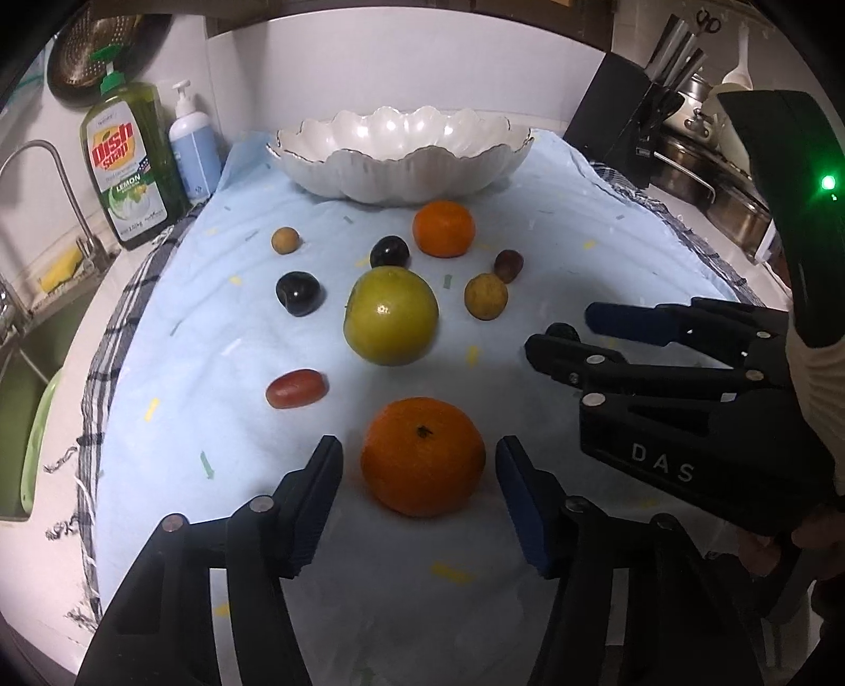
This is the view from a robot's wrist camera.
### How wide is the red grape seen at (296, 388) where the fingers would close on it, in centimeters? Round it.
roughly 2 cm

### The pale blue cloth seen at (254, 327) from the small tan fruit seen at (285, 240), distance, in centimeters? Round it.
It comes to 9 cm.

### Which one is less deep in the scene, the yellowish-brown fruit seen at (486, 296) or the blue pump bottle seen at (194, 153)?
Going with the yellowish-brown fruit.

### Let's figure out how wide the large green fruit seen at (391, 317) is. Measure in centimeters. Round it.
Maybe 4 cm.

